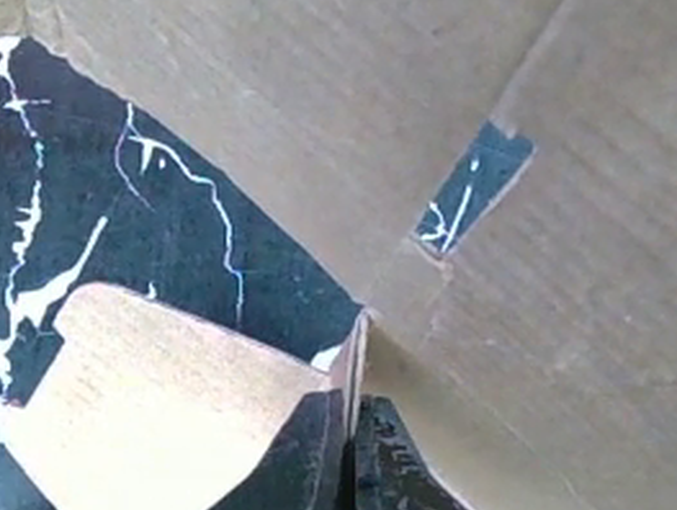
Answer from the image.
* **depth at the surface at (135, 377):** 25.3 cm
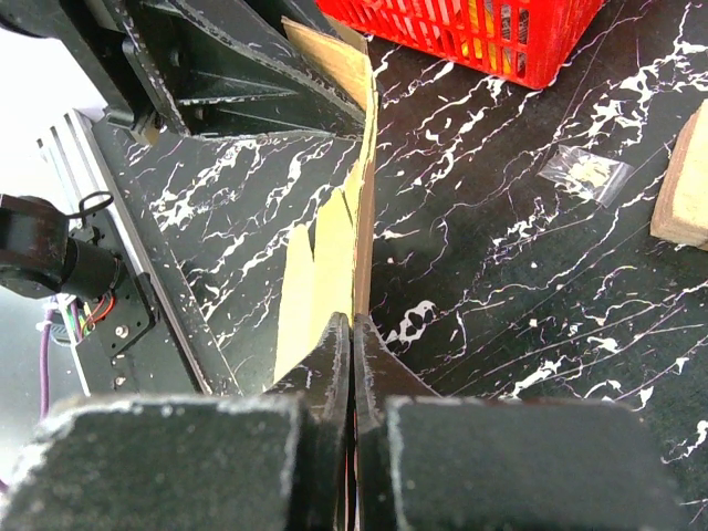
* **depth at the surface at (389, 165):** 43.8 cm
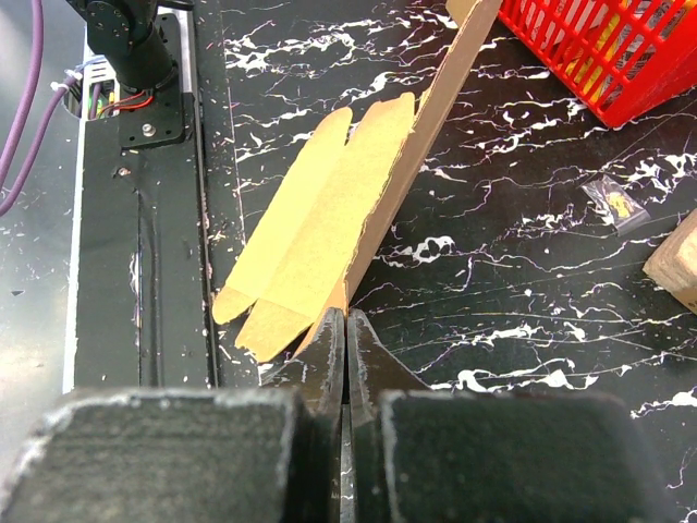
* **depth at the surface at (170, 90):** 48.7 cm
